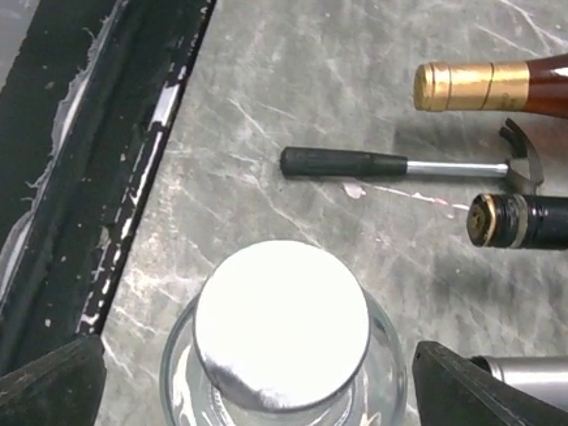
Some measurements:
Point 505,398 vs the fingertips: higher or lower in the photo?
lower
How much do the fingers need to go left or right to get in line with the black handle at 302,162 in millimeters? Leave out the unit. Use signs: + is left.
-21
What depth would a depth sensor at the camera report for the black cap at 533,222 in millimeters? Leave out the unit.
289
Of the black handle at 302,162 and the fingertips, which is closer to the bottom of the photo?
the fingertips
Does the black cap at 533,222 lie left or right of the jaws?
right
